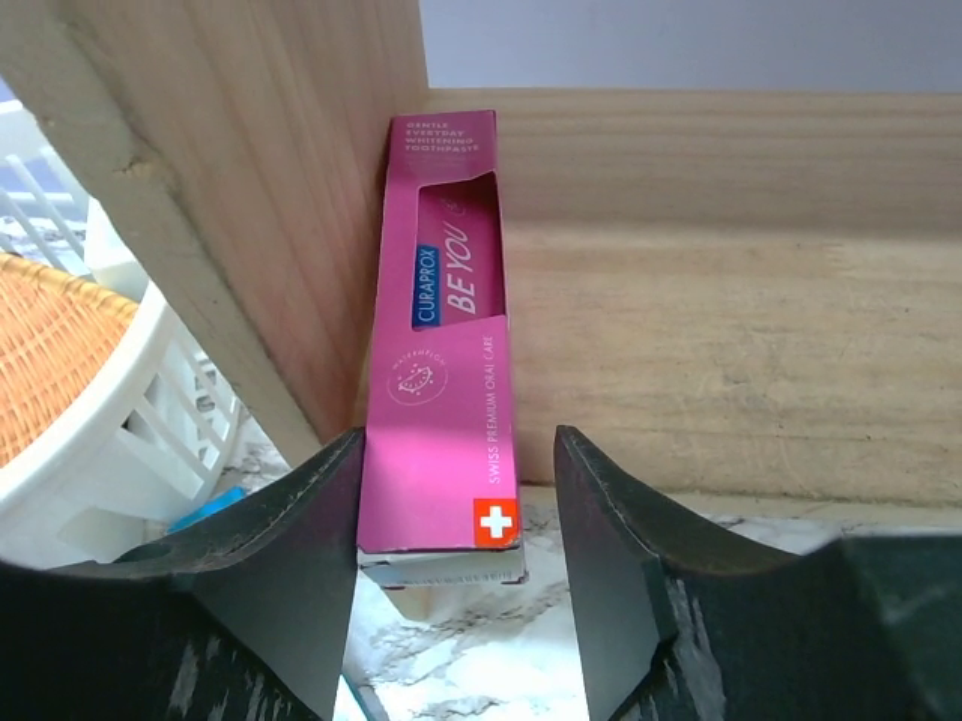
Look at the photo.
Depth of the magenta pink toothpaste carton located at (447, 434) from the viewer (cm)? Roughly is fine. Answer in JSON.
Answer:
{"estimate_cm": 14}
